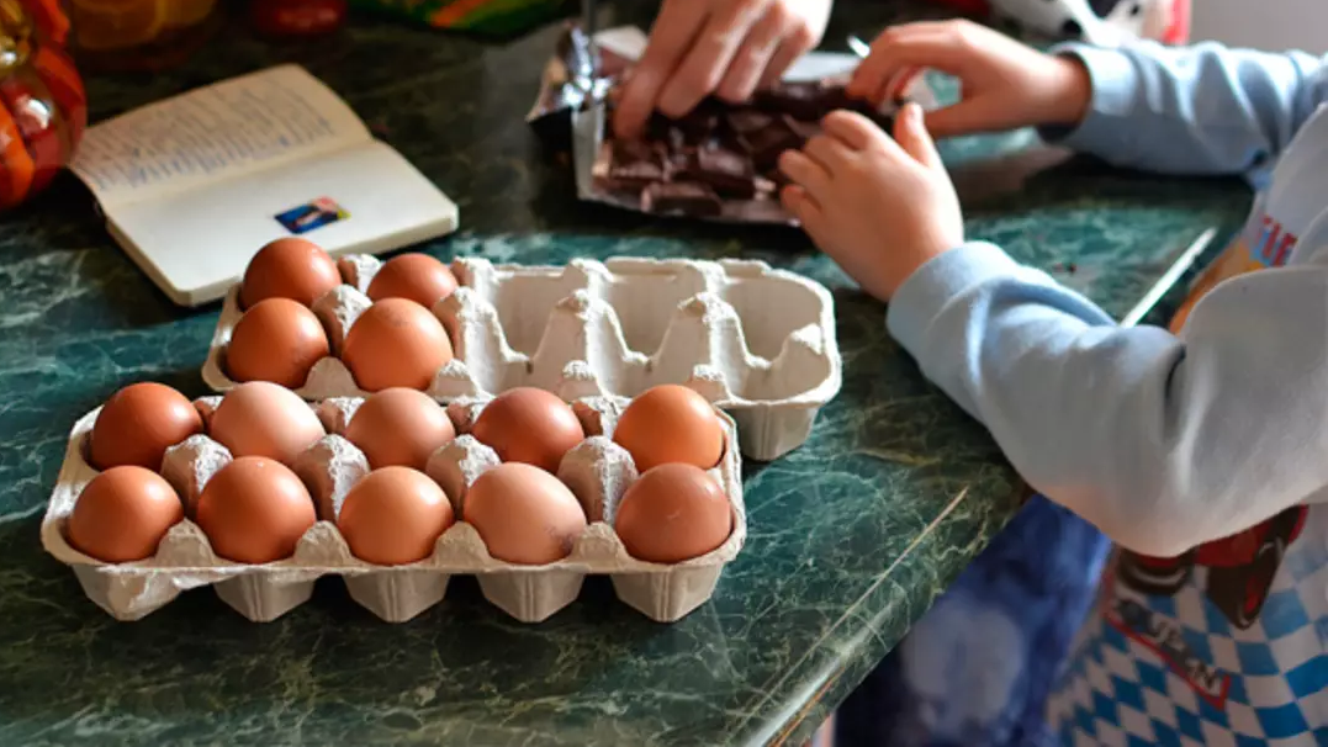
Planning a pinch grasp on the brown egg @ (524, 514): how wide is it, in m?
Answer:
Probably around 0.040 m.
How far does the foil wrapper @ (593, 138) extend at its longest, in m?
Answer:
My estimate is 0.181 m.
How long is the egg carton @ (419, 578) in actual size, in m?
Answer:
Somewhere around 0.239 m.
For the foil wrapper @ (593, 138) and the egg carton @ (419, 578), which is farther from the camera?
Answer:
The foil wrapper is farther.
